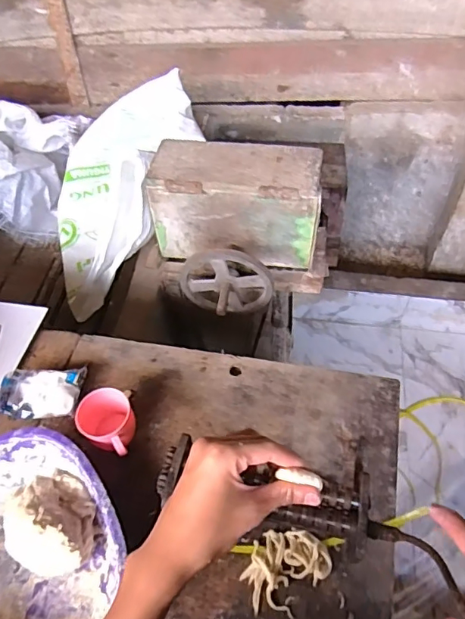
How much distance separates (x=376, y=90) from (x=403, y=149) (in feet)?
0.753

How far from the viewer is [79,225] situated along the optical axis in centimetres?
135.0

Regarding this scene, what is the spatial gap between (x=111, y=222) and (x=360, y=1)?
1.003 meters

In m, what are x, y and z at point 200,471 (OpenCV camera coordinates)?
(-0.024, 0.122, 0.373)

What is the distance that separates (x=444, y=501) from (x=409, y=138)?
1.185m

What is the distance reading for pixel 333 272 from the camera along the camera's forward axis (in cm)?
173.8

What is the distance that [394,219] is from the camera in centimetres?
198.2

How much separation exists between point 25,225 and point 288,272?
91.2cm

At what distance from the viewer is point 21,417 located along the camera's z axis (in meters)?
0.753

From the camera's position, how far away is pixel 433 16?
57.56 inches

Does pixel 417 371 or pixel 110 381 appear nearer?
pixel 110 381

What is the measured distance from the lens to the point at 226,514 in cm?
36.6

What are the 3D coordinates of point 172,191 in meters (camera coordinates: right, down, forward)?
(-0.122, -0.241, 1.007)

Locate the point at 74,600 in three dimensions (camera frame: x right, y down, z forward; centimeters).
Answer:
(-19.3, 35.7, 60.6)

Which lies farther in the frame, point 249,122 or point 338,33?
point 249,122

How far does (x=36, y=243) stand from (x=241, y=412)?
1130 millimetres

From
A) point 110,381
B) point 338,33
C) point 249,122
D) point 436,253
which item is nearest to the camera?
point 110,381

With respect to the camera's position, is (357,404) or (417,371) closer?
(357,404)

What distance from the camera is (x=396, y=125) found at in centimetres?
168.2

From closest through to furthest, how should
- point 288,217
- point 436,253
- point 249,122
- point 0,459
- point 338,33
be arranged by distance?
point 0,459
point 288,217
point 338,33
point 249,122
point 436,253

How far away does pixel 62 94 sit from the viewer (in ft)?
5.735

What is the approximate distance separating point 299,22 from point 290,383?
125.4 cm

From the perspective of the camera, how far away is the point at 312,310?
181.5 cm
